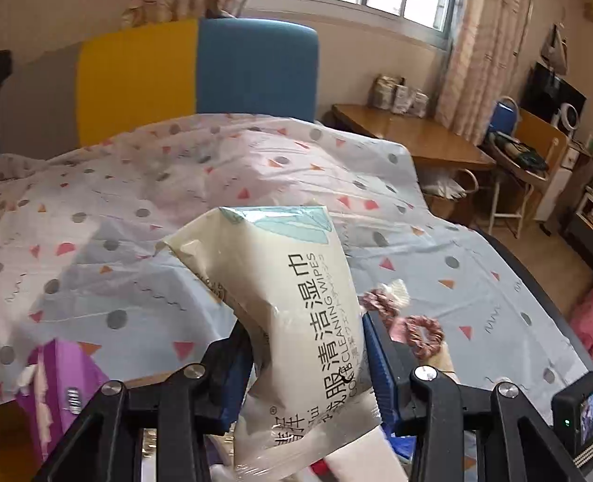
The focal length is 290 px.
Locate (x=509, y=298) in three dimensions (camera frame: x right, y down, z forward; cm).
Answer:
(39.0, 10.7, 41.4)

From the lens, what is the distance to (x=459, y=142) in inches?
40.19

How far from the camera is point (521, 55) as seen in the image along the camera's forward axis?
111.3 centimetres

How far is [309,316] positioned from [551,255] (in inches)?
86.95

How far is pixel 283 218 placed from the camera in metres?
0.10

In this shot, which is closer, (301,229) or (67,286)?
(301,229)

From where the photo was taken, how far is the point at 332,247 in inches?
4.29

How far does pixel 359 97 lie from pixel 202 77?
0.76 metres

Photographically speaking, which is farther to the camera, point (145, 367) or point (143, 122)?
point (143, 122)

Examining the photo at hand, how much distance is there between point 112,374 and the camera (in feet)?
0.85

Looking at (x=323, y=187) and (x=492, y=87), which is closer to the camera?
(x=323, y=187)

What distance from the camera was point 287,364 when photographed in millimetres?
83

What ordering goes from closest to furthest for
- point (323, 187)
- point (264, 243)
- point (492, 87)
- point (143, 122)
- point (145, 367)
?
1. point (264, 243)
2. point (145, 367)
3. point (323, 187)
4. point (143, 122)
5. point (492, 87)

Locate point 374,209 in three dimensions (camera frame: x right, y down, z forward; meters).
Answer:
(0.145, -0.059, 0.523)

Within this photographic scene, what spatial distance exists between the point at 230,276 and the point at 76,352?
18.1 centimetres

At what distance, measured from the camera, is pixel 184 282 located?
1.149ft

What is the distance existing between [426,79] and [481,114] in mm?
332

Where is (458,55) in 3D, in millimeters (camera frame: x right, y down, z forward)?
(744, -865, 972)

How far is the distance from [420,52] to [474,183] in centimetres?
72.6

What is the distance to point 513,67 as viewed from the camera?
3.803ft

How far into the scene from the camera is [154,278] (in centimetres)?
35.3

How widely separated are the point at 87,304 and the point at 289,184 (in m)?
0.37

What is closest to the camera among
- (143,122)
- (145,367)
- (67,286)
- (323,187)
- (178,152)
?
(145,367)
